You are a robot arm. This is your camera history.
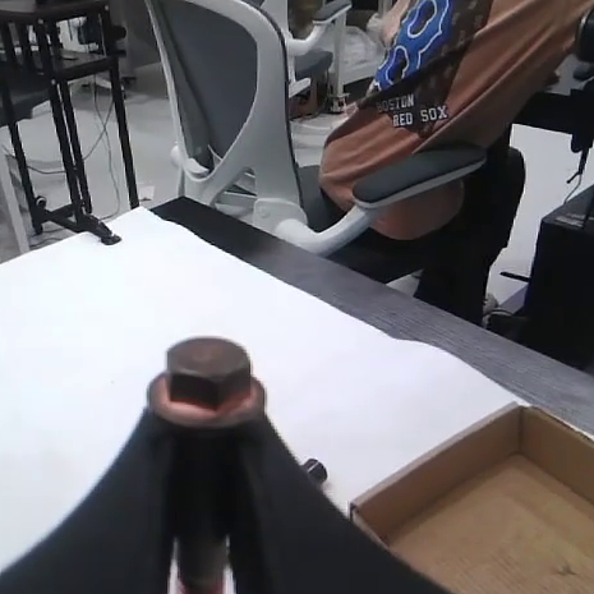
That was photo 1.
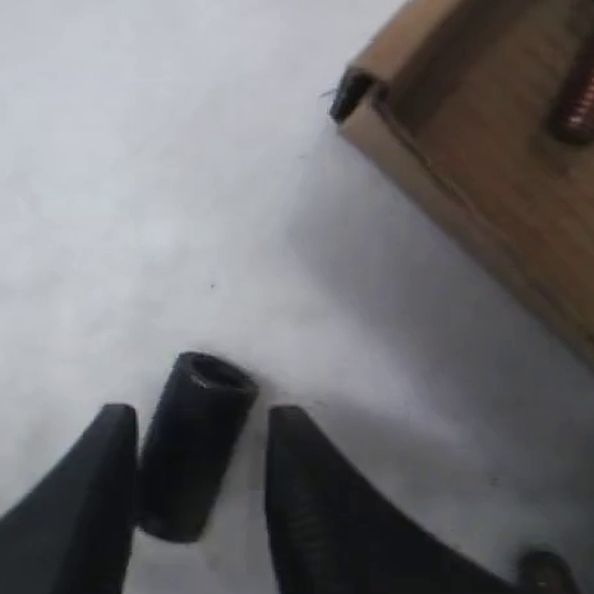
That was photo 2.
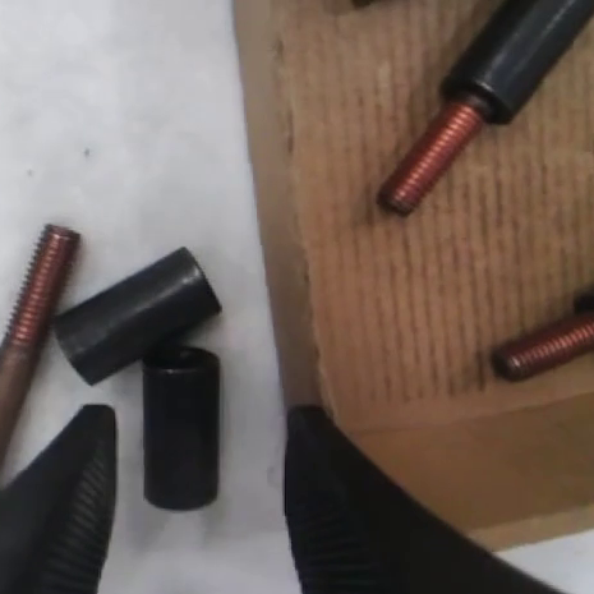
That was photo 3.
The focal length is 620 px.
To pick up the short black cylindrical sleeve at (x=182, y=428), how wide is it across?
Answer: 1.7 cm.
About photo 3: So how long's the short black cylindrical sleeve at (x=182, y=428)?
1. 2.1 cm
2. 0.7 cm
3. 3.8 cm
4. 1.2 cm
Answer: 3
